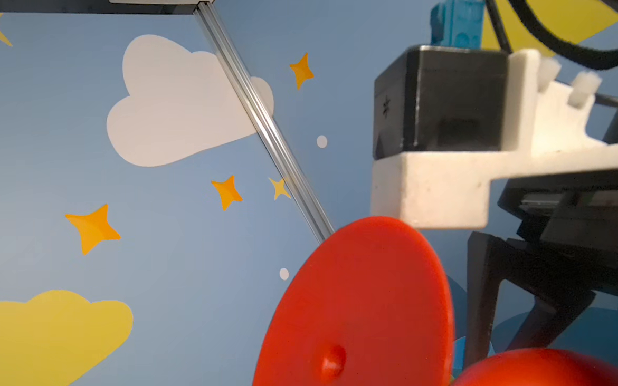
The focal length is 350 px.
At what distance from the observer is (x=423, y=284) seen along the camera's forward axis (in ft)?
0.224

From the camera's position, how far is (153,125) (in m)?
0.649

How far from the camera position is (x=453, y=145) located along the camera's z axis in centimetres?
10.2

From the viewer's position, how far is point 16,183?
47.2cm

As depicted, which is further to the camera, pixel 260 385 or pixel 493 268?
pixel 493 268

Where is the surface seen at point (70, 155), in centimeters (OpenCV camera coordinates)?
(-34.1, -4.5, 53.2)

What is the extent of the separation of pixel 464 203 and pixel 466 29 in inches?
1.90

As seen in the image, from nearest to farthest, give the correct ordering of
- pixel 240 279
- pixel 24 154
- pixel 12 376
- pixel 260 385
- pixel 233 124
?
pixel 260 385 → pixel 12 376 → pixel 24 154 → pixel 240 279 → pixel 233 124

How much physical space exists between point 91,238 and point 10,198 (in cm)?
9.8

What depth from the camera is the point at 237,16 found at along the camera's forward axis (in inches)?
31.98

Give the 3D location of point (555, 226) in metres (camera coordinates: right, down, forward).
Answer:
(0.095, 0.013, 0.136)

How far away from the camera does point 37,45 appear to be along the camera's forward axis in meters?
0.564

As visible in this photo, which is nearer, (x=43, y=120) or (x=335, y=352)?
(x=335, y=352)

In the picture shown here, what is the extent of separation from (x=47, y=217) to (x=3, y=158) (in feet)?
0.268

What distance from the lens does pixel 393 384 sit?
6.4 centimetres

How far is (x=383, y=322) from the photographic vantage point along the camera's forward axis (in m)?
0.073

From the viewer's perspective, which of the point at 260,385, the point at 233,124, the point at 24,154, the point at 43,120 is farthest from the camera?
the point at 233,124

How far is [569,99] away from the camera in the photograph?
0.371 feet

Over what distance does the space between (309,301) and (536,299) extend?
13.8 cm

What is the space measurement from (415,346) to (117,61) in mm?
712

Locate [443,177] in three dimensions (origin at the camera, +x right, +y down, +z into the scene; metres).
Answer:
(0.038, -0.003, 0.101)

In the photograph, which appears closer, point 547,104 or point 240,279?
point 547,104

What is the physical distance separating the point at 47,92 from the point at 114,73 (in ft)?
0.368
